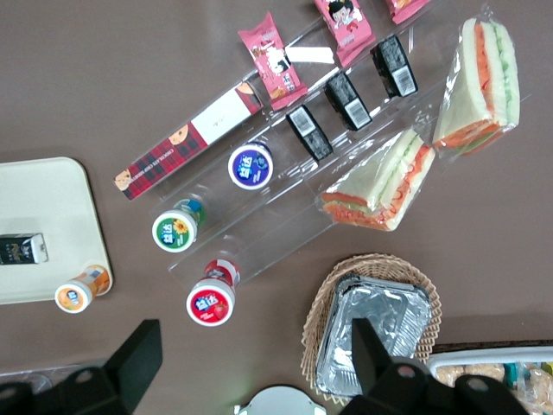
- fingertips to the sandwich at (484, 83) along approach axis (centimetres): 20.0
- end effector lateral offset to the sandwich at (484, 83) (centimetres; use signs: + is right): 21.5
